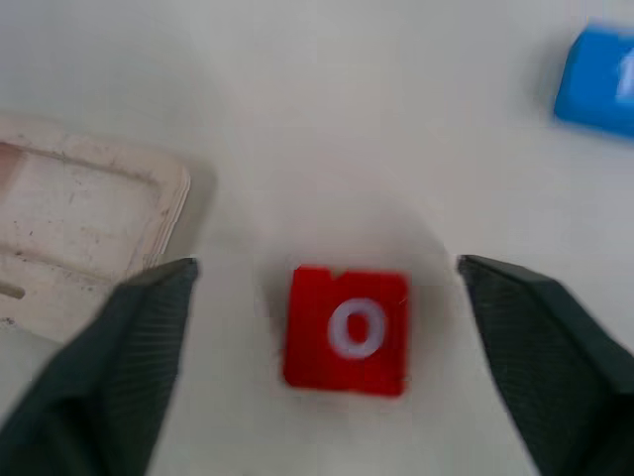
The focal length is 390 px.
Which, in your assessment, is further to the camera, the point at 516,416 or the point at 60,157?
the point at 60,157

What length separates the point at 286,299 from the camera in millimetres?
121

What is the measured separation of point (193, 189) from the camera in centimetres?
13.6

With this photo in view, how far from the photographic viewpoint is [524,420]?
0.237 feet

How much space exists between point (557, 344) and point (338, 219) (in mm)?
75

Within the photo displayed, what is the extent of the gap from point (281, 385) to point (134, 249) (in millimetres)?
63

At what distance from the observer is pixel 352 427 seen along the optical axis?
107 millimetres

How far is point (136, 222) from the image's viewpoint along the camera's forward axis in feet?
0.419

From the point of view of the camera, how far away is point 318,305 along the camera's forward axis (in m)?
0.107

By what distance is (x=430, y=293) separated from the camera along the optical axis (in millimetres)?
117

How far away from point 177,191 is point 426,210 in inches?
3.16

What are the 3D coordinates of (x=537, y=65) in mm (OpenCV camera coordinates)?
(79, -60, 135)

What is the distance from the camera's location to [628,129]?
0.119 m

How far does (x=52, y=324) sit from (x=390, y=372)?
101 mm

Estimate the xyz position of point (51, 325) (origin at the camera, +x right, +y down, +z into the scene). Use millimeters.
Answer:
(-79, 27, 118)

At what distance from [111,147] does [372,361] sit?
0.110 metres

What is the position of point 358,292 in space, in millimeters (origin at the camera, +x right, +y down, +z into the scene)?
(13, 15, 107)

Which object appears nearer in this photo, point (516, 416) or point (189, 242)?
point (516, 416)

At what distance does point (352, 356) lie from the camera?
10.3cm

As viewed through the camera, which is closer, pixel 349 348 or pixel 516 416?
pixel 516 416

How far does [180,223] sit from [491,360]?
10.2 cm
